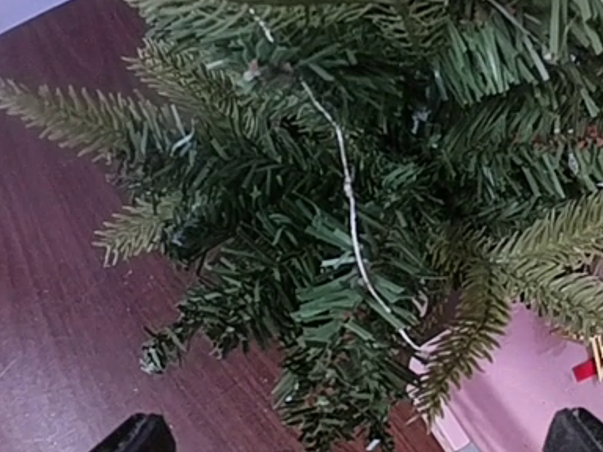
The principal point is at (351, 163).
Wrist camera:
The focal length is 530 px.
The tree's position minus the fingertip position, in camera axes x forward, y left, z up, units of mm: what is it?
(64, -27, 78)

